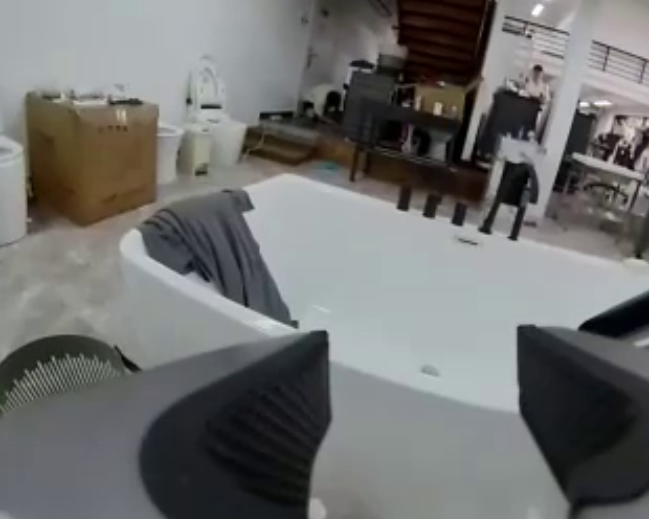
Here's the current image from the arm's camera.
Of the point at 227,201 and the point at 484,176, the one in front from the camera's view is the point at 227,201.
The image puts the point at 587,122 at a depth of 7.9 ft.
In the real scene, the tub near 432,275 and the point at 465,40 are separated by 14.3 ft, point to point.
Between the tub near 432,275 and the point at 465,40, the one lying at greater depth is the point at 465,40.
When the point at 258,11 and the point at 562,151 are compared by distance to the camera, the closer is the point at 562,151.
By my estimate, the point at 553,191 is 9.5 ft from the camera.
Going straight from the point at 258,11 to the point at 562,151 covers 12.6 ft.
